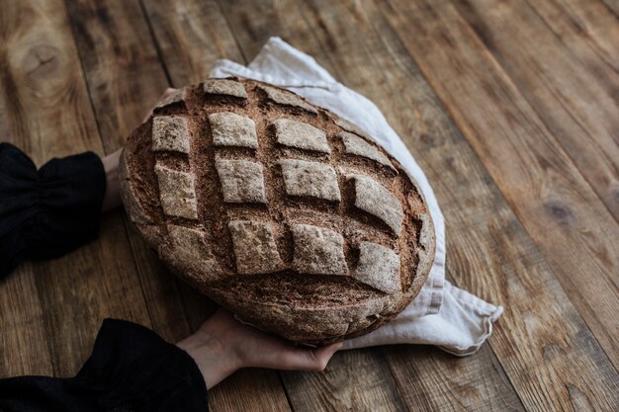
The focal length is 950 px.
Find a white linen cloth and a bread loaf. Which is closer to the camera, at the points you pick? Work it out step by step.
White linen cloth: pixel (436, 295), depth ≈ 96.7 cm
Bread loaf: pixel (278, 208), depth ≈ 87.5 cm
Comparison: 87.5 < 96.7
Closer: bread loaf
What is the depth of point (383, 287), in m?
0.869
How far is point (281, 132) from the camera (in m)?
0.905
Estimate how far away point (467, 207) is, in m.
1.073
